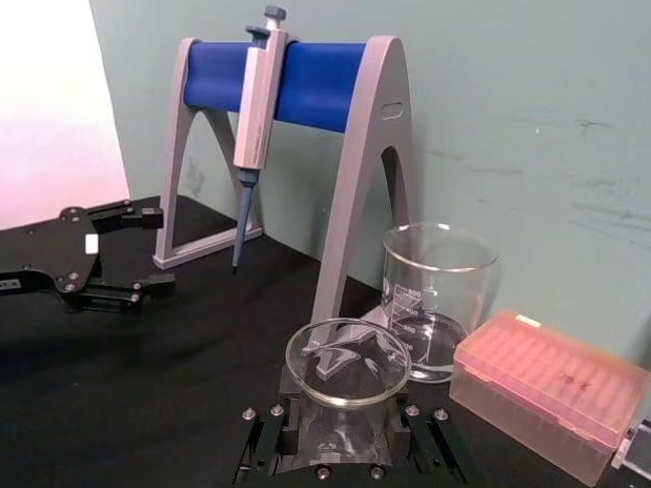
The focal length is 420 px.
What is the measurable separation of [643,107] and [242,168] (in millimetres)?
307

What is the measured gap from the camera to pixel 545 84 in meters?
0.315

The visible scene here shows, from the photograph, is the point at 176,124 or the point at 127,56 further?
the point at 127,56

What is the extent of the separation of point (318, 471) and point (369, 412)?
0.137 ft

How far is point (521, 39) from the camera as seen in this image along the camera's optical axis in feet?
1.041

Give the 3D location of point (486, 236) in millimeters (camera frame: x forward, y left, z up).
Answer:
(386, -150, 7)

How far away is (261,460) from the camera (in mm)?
118

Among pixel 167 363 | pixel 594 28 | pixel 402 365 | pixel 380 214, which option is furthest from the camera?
pixel 380 214

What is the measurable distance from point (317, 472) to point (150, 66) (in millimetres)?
819

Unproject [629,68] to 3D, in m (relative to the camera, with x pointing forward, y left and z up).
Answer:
(0.277, -0.203, 0.117)

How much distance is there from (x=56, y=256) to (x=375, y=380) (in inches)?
10.11

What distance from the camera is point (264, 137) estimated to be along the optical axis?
373 millimetres

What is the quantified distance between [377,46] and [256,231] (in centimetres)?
38.0

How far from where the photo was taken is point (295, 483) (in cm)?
10.5

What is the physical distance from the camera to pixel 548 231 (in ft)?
1.133

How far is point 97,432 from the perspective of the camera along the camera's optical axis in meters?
0.308

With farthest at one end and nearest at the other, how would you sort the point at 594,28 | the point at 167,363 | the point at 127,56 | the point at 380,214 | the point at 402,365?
the point at 127,56, the point at 380,214, the point at 167,363, the point at 594,28, the point at 402,365

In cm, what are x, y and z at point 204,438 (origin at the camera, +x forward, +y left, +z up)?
(30.6, 9.0, -14.5)

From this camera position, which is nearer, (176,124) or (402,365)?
(402,365)

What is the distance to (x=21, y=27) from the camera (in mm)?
791

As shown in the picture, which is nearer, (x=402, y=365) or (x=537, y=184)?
(x=402, y=365)

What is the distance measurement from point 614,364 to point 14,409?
472 millimetres

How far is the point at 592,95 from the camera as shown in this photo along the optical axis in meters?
0.296
